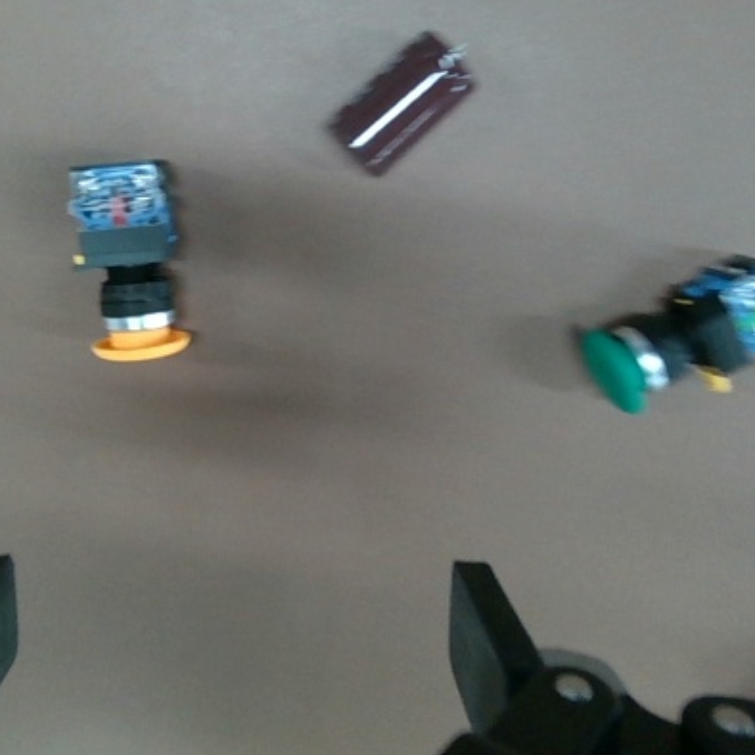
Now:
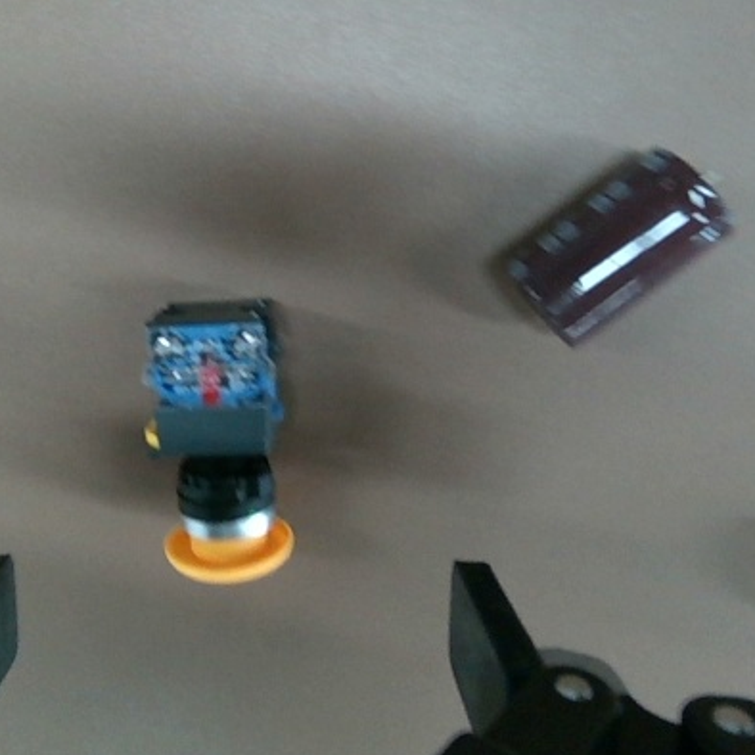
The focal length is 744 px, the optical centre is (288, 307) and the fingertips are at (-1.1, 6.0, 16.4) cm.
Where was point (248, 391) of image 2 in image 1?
[146, 214]
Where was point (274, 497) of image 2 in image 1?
[173, 303]
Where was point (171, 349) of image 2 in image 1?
[89, 187]
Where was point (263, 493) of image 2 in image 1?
[162, 296]
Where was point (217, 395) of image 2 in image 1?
[124, 217]
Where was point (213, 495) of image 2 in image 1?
[124, 297]
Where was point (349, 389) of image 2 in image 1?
[226, 227]
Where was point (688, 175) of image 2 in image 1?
[445, 47]
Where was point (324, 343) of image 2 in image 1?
[206, 193]
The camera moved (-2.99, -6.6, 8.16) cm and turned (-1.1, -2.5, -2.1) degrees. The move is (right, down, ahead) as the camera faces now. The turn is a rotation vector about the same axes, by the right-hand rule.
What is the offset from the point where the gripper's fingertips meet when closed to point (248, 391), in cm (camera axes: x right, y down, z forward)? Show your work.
Match in image 1: (146, 214)
Lens distortion: small
With the camera's turn undone = (146, 214) rotated by (1.1, 2.5, 2.1) degrees = (183, 196)
Parallax in y = 196 − 391 = -195 px
Pixels from centre = 196 − 307 = -111 px
Depth = (focal length × move down − pixels from centre × move ahead) ÷ parallax = (744 × (-6.6) − (-111) × 8.16) ÷ (-195) = (-4910.4 − (-905.76)) ÷ (-195) = -4004.64 ÷ (-195) = 20.5 cm
Right of the camera = (x − centre x) × depth ÷ focal length = (248 − 288) × 20.5 ÷ 744 = -1.1 cm
Down from the camera = (y − centre y) × depth ÷ focal length = (391 − 307) × 20.5 ÷ 744 = 2.3 cm
From the fingertips = (right, down, depth) − fingertips = (-1.1, 2.3, 20.5) − (-1.1, 6.0, 16.4) = (0.0, -3.7, 4.1) cm
Between the fingers? no
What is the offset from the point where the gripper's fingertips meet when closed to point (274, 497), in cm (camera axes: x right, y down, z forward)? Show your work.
Match in image 1: (173, 303)
Lens distortion: small
With the camera's turn undone = (173, 303) rotated by (1.1, 2.5, 2.1) degrees = (206, 285)
Parallax in y = 285 − 497 = -212 px
Pixels from centre = 285 − 307 = -22 px
Depth = (focal length × move down − pixels from centre × move ahead) ÷ parallax = (744 × (-6.6) − (-22) × 8.16) ÷ (-212) = (-4910.4 − (-179.52)) ÷ (-212) = -4730.88 ÷ (-212) = 22.3 cm
Right of the camera = (x − centre x) × depth ÷ focal length = (274 − 288) × 22.3 ÷ 744 = -0.4 cm
Down from the camera = (y − centre y) × depth ÷ focal length = (497 − 307) × 22.3 ÷ 744 = 5.7 cm
From the fingertips = (right, down, depth) − fingertips = (-0.4, 5.7, 22.3) − (-1.1, 6.0, 16.4) = (0.7, -0.3, 5.9) cm
Between the fingers? no
